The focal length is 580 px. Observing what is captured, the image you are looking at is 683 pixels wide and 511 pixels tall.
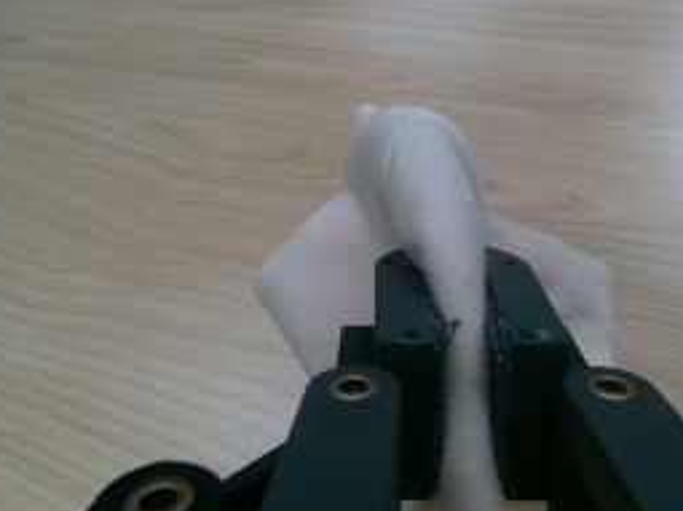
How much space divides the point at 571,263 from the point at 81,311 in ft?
0.655

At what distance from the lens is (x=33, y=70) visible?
1.274 feet

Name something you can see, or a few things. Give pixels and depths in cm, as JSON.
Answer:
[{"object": "bunched sock", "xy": [424, 185], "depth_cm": 9.6}]

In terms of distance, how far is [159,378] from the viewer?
217 mm

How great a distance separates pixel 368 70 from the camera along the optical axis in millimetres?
309

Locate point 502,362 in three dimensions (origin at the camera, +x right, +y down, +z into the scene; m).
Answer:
(0.022, 0.015, 0.077)

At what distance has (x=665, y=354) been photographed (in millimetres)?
175

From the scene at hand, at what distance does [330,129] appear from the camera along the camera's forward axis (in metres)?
0.285

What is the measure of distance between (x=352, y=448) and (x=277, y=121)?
255 millimetres

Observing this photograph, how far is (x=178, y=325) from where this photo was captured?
23.1 centimetres

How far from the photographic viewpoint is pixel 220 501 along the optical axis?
5.8 cm

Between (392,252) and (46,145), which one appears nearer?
(392,252)

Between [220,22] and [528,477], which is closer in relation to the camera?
[528,477]

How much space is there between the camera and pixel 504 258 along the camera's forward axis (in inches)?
3.97

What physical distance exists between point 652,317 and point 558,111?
0.113 meters

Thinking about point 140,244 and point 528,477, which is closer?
point 528,477

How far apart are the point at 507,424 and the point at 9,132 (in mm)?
355

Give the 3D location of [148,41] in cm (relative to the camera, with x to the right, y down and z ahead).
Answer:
(-12.0, -13.5, 38.2)
